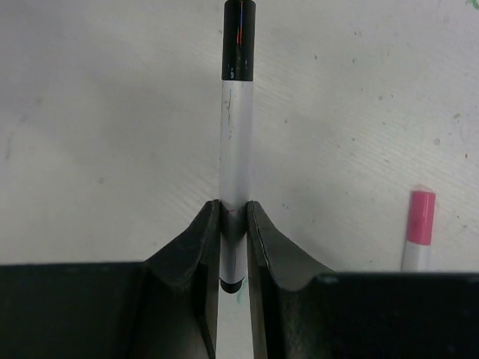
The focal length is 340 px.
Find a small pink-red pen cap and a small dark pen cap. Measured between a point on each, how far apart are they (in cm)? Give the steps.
Small pink-red pen cap: at (422, 201), depth ≈ 19.7 cm
Small dark pen cap: at (239, 12), depth ≈ 12.4 cm
Offset across the image ≈ 13.3 cm
Depth offset = 19.7 - 12.4 = 7.3 cm
Straight-line distance = √(offset across the image² + depth offset²) = √(13.3² + 7.3²) = 15.2 cm
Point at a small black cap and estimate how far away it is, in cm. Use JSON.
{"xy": [232, 289], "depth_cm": 14.4}
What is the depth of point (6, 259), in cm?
27.9
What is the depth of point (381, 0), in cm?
21.7
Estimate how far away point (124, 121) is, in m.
0.259
